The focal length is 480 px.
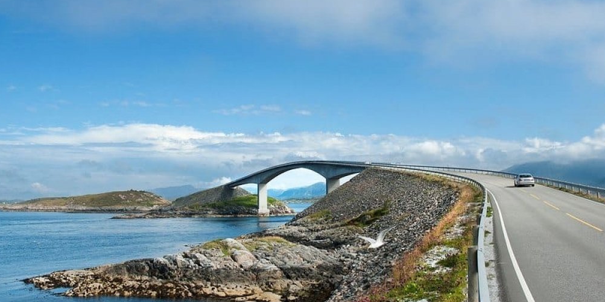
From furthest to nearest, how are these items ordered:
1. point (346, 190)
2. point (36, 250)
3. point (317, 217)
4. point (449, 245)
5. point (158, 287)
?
point (346, 190) > point (317, 217) > point (36, 250) > point (158, 287) > point (449, 245)

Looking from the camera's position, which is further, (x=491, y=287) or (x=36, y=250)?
(x=36, y=250)

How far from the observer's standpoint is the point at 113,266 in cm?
3372

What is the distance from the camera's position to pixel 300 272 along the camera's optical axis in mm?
30164

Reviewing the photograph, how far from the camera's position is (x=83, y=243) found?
5979 cm

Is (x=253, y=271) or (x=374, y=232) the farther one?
(x=374, y=232)

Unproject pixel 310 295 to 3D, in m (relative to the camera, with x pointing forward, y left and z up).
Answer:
(26.20, -0.44, -7.93)

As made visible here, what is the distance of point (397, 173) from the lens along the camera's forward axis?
77.6m

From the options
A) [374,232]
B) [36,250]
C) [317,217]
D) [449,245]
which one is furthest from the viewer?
[317,217]

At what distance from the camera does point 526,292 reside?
10227 millimetres

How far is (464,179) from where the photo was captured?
5544 cm

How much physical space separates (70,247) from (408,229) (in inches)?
1596

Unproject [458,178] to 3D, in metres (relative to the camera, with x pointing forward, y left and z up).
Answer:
(58.93, -19.36, -3.48)

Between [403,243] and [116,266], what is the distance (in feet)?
65.8

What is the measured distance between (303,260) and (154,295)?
380 inches

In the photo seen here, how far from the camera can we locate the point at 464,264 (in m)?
13.8

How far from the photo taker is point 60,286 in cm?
3203

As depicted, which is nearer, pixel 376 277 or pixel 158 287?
pixel 376 277

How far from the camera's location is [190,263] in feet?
101

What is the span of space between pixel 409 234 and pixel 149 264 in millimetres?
17155

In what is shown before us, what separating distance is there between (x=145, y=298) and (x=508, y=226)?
20.2 meters

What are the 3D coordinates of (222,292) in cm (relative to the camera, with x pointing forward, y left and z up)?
(2782, 459, -821)

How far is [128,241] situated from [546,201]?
48.0 metres
